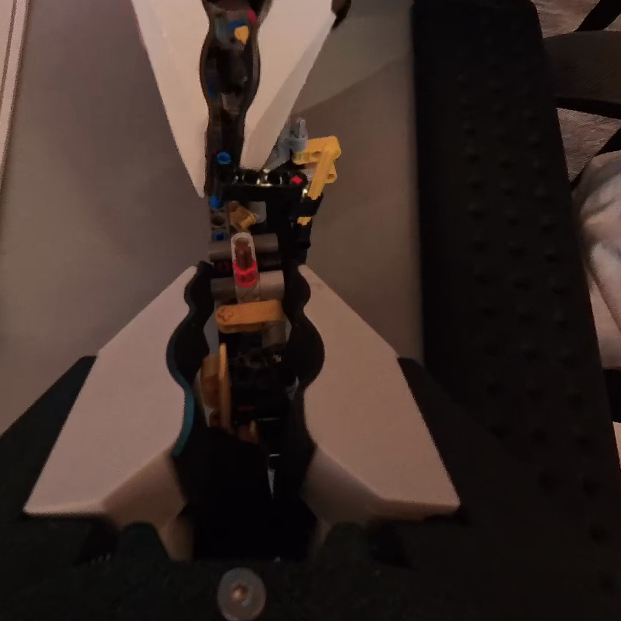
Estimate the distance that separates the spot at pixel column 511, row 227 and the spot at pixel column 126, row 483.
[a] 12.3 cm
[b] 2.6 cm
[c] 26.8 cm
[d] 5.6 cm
[c] 26.8 cm

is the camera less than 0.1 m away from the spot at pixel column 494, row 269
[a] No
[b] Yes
[a] No

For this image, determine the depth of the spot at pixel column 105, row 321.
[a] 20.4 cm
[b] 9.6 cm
[a] 20.4 cm

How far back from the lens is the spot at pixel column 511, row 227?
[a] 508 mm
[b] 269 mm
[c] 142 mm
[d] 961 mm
[b] 269 mm

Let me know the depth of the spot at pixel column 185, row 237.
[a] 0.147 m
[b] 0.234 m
[b] 0.234 m

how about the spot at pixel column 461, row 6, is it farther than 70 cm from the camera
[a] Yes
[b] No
[b] No

